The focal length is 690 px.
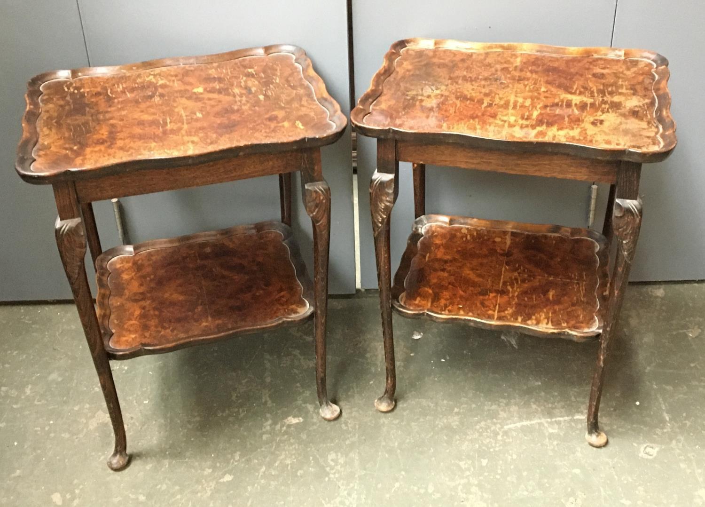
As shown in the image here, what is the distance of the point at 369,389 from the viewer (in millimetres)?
1799

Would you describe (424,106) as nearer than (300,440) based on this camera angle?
Yes

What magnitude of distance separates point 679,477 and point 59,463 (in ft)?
4.67

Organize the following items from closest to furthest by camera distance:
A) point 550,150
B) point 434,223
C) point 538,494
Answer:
point 550,150, point 538,494, point 434,223

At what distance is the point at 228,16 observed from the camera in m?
1.65

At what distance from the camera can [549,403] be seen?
1.74m

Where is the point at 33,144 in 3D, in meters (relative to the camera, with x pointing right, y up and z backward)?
(-0.61, 0.21, -1.31)

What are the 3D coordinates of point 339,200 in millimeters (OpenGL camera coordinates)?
(-36, 148, -1904)

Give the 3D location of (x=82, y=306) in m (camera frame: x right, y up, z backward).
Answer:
(-0.55, -0.11, -1.39)

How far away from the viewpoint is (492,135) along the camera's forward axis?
4.23 ft

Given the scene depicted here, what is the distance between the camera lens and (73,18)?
1632mm

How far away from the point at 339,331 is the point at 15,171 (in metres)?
0.99

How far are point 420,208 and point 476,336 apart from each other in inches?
15.7

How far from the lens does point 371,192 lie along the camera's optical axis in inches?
55.9

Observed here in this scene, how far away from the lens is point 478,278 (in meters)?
1.65

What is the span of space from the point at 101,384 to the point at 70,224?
1.35 feet

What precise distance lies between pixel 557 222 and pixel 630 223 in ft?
2.19

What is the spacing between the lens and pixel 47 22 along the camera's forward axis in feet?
5.37

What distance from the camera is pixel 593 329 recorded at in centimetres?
148

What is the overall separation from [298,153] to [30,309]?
3.94 feet

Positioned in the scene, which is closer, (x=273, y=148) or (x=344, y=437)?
(x=273, y=148)

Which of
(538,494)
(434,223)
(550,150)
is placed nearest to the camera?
(550,150)
